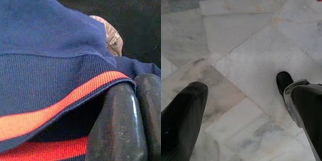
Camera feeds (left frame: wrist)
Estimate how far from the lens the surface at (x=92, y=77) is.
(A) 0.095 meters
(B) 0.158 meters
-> A
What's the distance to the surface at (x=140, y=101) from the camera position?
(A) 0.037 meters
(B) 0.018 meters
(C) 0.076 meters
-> C
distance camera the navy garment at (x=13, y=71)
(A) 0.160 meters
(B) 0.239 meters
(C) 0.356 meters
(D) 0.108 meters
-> D
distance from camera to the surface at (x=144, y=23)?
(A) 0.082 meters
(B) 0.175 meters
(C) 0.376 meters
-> C
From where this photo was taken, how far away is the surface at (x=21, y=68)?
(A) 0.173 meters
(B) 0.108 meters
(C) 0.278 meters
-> B
